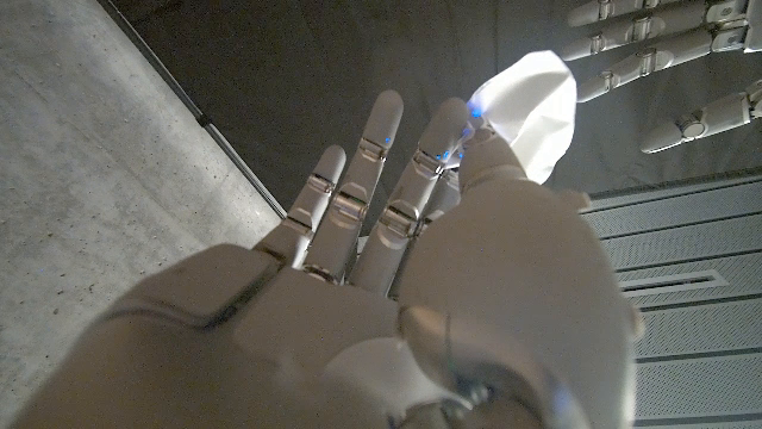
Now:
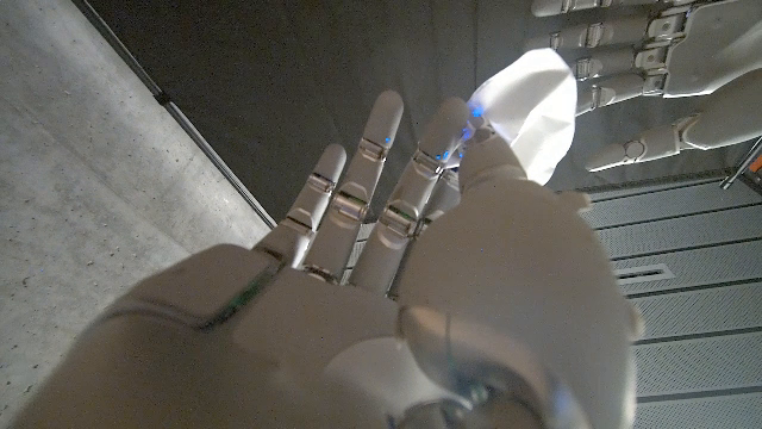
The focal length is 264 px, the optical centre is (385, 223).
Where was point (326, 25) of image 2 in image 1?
[351, 44]
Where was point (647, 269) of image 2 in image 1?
[694, 276]
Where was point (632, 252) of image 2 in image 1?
[677, 257]
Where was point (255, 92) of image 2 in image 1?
[285, 110]
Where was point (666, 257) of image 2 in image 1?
[717, 263]
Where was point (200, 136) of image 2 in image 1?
[235, 153]
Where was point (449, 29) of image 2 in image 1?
[469, 38]
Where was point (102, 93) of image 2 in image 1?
[153, 119]
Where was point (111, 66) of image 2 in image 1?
[160, 94]
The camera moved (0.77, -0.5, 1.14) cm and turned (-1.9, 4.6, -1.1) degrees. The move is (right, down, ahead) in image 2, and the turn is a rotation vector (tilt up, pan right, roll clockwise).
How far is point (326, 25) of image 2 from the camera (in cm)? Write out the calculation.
Match in image 1: (351, 44)
Lens distortion: small, but non-square pixels can throw off triangulation
Depth by eye: about 54.5 cm
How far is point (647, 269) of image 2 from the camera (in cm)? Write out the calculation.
Match in image 1: (694, 276)
Lens distortion: small
With the camera's turn undone = (694, 276) rotated by (1.9, -4.6, 1.1) degrees = (646, 268)
Disparity in x = 646 - 647 = -1 px, too small to triangulate
Depth by eye: about 133.3 cm
